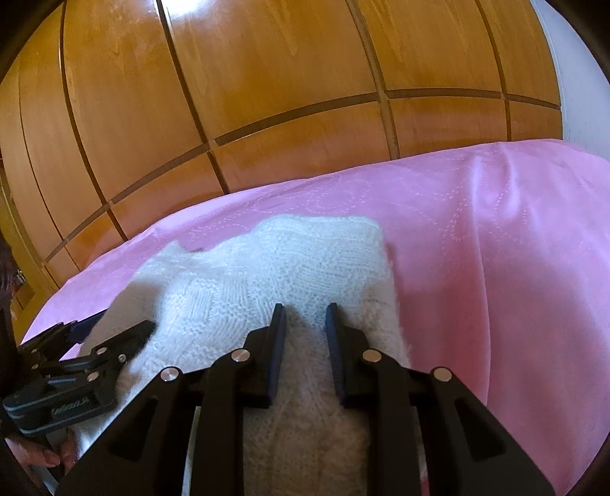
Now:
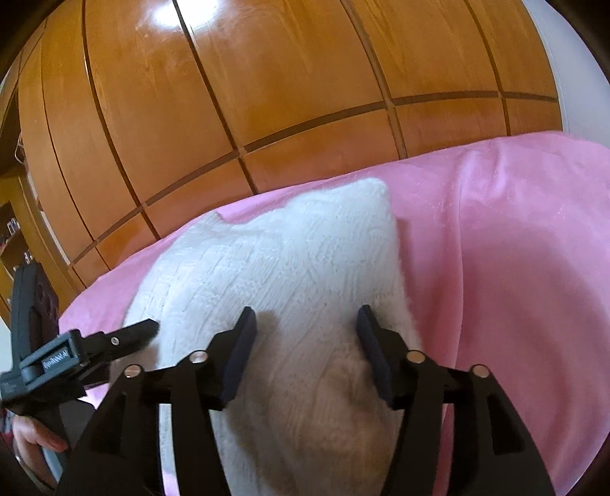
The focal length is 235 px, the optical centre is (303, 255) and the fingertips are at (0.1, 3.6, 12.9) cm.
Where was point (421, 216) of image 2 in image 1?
[426, 239]
